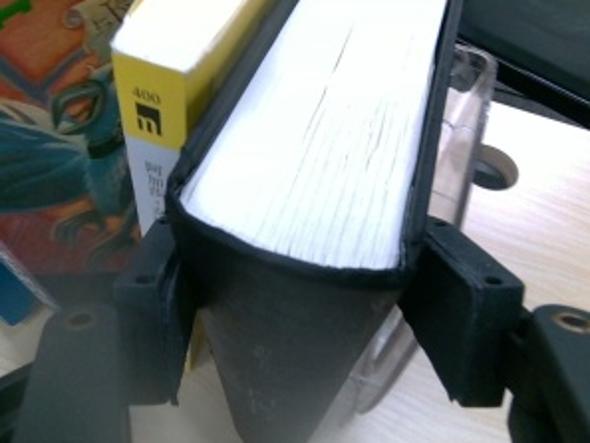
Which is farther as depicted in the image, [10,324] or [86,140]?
[10,324]

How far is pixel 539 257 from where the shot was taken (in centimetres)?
32.4

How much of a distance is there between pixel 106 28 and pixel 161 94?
0.218 feet

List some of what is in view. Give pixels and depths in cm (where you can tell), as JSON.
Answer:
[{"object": "black hardcover book", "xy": [314, 136]}, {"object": "clear plastic bookend", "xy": [465, 128]}, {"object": "yellow book", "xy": [177, 38], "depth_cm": 9.6}]

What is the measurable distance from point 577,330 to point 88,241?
0.564 ft

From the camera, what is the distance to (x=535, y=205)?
0.35 meters

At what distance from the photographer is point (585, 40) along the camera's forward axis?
0.88m

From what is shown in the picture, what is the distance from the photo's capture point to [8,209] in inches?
5.36

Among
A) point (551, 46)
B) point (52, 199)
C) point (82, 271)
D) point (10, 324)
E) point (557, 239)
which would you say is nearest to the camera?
point (52, 199)

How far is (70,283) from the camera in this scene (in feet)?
0.59

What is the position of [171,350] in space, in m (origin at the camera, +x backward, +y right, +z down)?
(-0.074, -0.021, 0.022)

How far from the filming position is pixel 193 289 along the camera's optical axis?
0.09 m

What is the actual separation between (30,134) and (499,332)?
0.462ft

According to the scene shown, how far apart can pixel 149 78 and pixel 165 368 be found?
6.3cm

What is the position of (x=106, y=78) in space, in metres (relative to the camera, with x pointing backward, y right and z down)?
(-0.150, -0.068, -0.052)

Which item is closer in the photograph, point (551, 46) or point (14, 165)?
point (14, 165)

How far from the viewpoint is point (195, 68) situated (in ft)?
0.29

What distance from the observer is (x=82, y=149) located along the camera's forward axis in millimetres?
155
